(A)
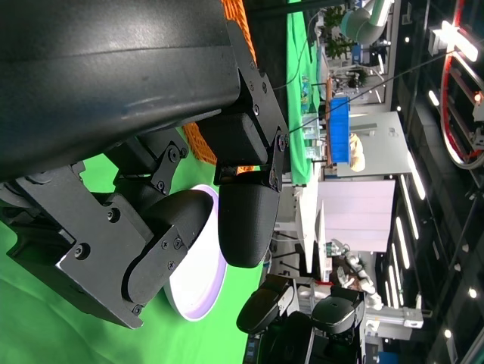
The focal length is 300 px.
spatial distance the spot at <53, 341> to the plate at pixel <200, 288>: 245 mm
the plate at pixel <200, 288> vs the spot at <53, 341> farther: The plate at pixel <200, 288>
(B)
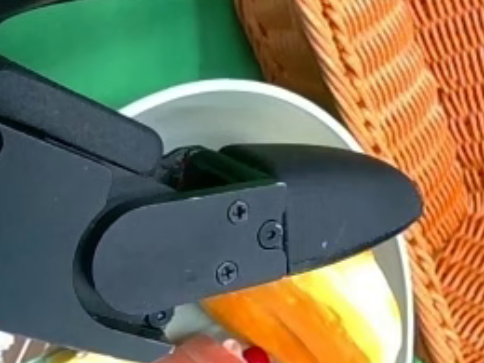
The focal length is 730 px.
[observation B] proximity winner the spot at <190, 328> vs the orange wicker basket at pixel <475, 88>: The spot at <190, 328>
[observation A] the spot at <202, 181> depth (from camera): 500 mm
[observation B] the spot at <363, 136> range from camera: 303 mm
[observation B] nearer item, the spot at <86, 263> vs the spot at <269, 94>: The spot at <86, 263>
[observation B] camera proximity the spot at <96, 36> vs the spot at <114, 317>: The spot at <114, 317>
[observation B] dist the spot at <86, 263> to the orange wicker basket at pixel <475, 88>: 380 mm
